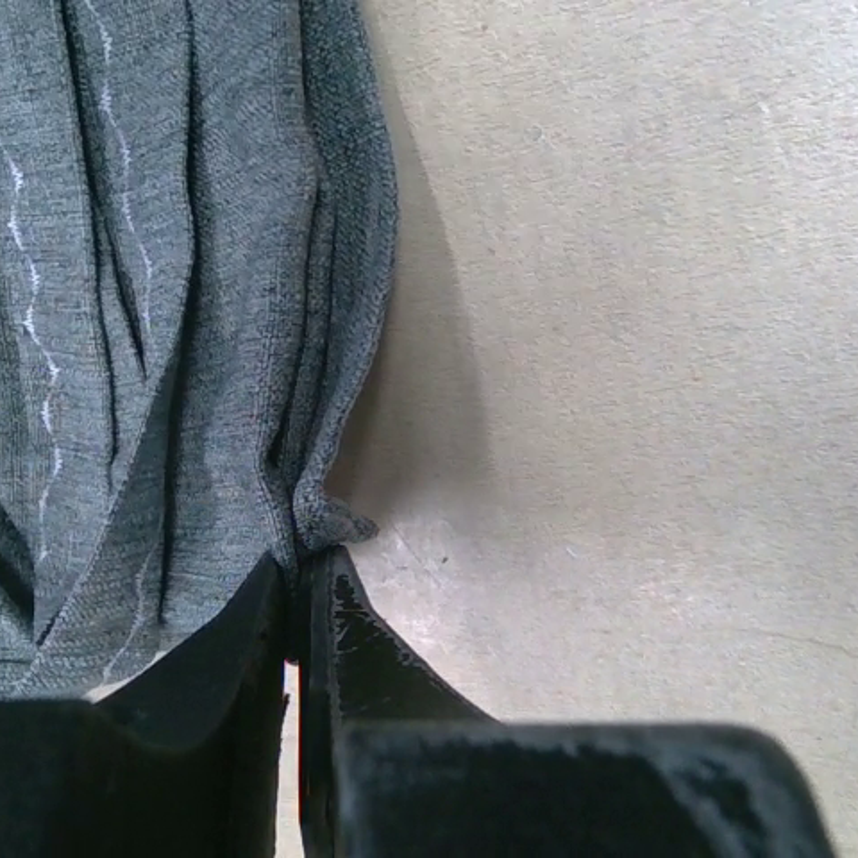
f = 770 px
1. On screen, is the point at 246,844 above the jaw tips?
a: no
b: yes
a
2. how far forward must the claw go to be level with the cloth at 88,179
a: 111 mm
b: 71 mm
b
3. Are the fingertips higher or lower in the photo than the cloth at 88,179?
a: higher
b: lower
b
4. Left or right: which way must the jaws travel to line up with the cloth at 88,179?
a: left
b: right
a
